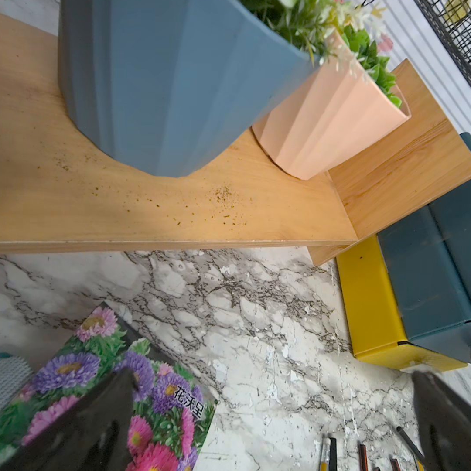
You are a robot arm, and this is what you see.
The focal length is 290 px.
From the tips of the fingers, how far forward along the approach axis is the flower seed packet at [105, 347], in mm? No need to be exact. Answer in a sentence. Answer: Moving straight along its axis, the tool tip reaches the level of the flower seed packet at [105, 347] after 69 millimeters.
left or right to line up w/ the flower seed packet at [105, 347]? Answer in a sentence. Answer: In the photo, the flower seed packet at [105, 347] is found to the left of the gripper.
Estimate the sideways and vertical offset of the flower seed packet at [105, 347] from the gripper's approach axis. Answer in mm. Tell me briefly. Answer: Go 104 millimeters left and 63 millimeters down.
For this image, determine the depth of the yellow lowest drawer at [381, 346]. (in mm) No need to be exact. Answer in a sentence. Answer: Measured from the camera, the yellow lowest drawer at [381, 346] is 342 millimeters away.
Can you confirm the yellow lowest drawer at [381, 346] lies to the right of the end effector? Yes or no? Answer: Yes.
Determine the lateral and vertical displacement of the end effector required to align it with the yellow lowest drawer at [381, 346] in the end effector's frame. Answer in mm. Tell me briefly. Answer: Move 129 millimeters right and 190 millimeters down.
